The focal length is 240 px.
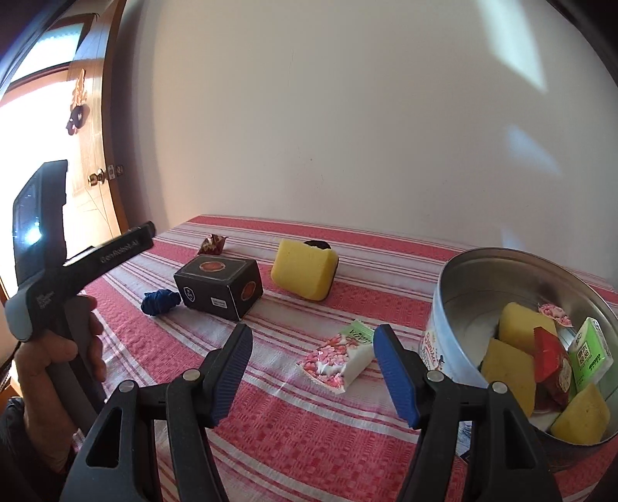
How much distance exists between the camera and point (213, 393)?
6.7 centimetres

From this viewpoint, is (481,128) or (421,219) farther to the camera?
(421,219)

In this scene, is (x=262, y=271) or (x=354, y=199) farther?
(x=354, y=199)

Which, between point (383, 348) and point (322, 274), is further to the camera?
point (322, 274)

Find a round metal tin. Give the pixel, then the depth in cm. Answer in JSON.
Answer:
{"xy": [456, 294], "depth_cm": 21.3}

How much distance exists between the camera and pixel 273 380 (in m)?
0.194

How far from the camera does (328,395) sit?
0.178 meters

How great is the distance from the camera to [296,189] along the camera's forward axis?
48.5 centimetres

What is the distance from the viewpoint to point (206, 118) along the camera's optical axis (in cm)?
47.2

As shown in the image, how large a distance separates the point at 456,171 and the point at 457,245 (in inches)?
5.56

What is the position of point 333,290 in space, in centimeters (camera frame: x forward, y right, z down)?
(30.8, 2.9, 3.2)

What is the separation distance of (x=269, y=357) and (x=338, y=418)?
9.1 centimetres

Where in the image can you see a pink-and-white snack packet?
(340, 357)

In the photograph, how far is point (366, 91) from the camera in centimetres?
32.6

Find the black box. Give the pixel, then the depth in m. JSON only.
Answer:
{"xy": [220, 286], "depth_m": 0.238}

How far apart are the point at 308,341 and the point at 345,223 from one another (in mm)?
303

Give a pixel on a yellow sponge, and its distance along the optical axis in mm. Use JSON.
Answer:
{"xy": [305, 270], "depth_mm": 267}

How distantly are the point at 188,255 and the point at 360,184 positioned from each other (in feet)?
1.171

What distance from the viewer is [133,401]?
0.170ft

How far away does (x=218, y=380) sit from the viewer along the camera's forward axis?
0.072 m

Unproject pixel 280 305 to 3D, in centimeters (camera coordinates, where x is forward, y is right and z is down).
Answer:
(28.6, -3.8, 4.8)
